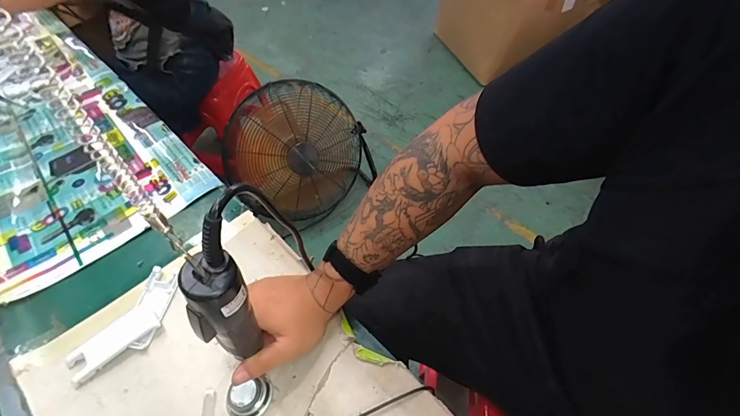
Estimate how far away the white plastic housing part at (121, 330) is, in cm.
44.8
